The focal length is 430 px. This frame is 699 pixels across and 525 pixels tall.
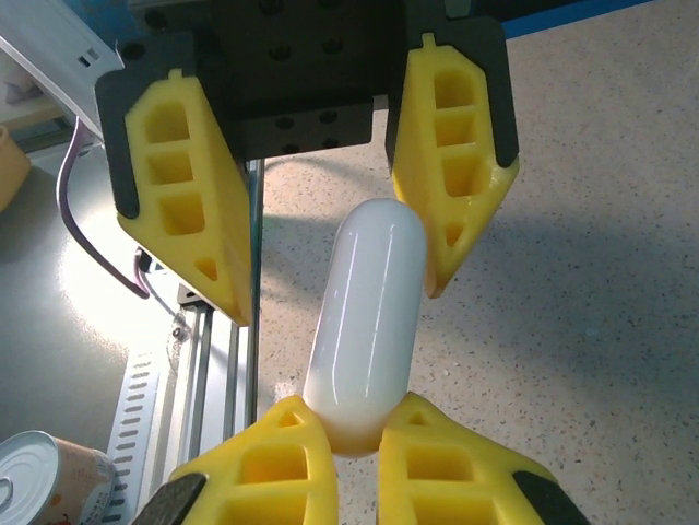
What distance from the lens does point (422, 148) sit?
110 mm

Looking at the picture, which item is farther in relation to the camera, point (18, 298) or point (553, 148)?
point (18, 298)

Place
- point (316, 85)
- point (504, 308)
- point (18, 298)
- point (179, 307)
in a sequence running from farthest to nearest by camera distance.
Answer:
point (18, 298) → point (179, 307) → point (504, 308) → point (316, 85)

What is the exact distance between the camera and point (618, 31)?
562 mm

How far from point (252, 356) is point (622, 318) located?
0.316 m

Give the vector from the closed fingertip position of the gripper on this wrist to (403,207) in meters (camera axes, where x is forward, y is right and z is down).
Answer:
(0.004, 0.010, -0.048)

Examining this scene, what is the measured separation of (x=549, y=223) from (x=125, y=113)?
392 millimetres

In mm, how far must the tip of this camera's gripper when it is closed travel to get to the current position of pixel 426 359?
275

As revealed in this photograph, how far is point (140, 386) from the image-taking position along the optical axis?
0.403 m

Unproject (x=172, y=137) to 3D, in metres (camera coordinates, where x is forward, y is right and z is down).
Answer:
(0.113, -0.048, -0.035)

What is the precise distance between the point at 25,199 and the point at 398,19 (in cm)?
72.9

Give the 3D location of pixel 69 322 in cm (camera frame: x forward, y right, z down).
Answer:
(47.5, -31.6, 6.2)

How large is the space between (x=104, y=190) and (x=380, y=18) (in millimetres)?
602

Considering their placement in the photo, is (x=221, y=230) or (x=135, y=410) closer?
(x=221, y=230)

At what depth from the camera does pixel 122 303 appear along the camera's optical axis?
472mm

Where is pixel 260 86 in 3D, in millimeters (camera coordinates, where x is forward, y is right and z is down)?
(141, -30, -60)

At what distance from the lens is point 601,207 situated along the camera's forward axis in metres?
0.407

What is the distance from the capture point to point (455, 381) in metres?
0.341

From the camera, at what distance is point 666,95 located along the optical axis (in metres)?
0.473

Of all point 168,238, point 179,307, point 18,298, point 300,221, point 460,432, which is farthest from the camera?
point 18,298

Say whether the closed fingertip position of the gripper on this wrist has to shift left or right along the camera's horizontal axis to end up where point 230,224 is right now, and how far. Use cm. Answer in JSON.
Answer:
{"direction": "left", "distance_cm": 3.3}

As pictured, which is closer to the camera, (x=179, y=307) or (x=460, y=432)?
(x=460, y=432)

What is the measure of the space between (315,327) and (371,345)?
320 millimetres

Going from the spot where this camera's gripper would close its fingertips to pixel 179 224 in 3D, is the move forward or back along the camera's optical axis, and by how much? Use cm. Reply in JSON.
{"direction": "forward", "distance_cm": 1.8}

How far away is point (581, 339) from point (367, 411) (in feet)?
1.038

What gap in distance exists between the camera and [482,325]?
0.364m

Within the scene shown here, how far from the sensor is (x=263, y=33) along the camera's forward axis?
0.407 ft
